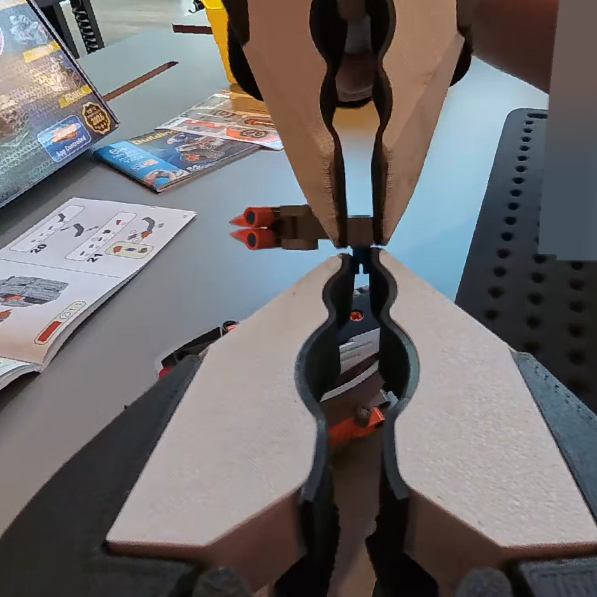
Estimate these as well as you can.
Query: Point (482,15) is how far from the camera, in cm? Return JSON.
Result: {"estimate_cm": 28.4}
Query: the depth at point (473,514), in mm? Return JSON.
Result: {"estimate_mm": 65}
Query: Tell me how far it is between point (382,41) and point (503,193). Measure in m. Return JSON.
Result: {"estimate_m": 0.265}
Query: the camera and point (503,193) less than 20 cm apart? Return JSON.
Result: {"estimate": false}
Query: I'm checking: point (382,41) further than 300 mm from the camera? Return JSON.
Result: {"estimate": false}
